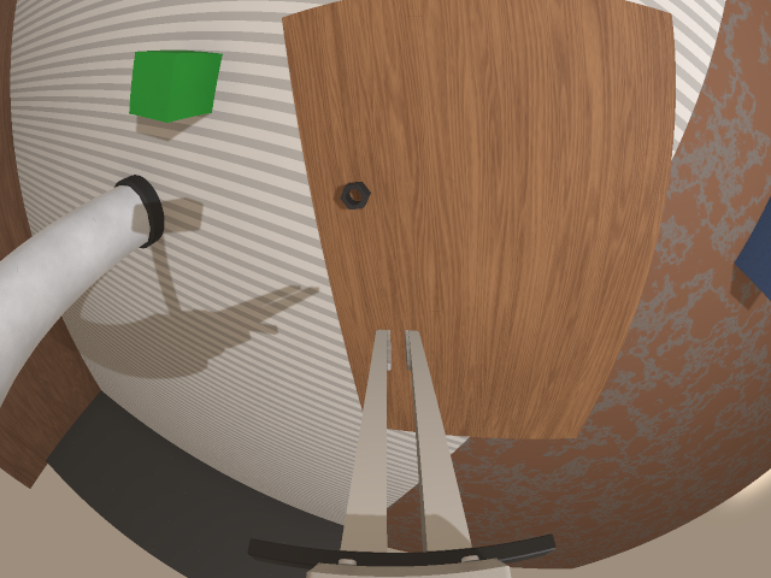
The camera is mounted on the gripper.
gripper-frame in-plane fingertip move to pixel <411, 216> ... 1 centimeter right, then 3 centimeters up
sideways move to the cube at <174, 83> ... 16 centimeters left
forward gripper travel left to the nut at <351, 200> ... 11 centimeters
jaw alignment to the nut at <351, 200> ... 3 centimeters left, then 4 centimeters up
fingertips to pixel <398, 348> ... 16 centimeters
